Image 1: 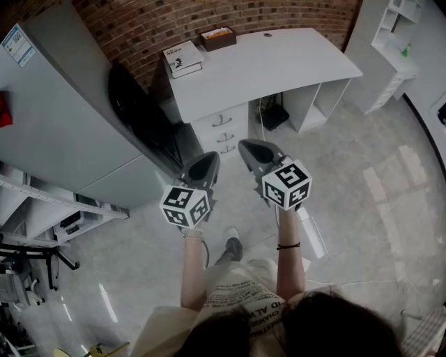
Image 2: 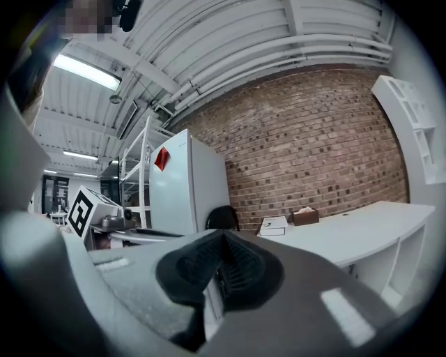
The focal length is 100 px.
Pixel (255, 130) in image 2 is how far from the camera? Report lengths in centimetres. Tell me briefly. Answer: Its depth is about 109.8 cm.
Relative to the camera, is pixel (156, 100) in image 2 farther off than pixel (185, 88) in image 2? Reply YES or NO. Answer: YES
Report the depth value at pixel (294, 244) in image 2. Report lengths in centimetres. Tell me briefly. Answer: The camera is 47.0 cm from pixel (294, 244) in image 2.
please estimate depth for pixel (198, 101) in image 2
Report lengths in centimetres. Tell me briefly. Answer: Its depth is about 157.4 cm.
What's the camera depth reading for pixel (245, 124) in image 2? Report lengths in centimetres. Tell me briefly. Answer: Roughly 116.7 cm from the viewpoint.
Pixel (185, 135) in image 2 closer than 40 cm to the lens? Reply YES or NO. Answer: NO
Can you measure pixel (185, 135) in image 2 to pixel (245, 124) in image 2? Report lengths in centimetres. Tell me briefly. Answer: Roughly 80.0 cm.
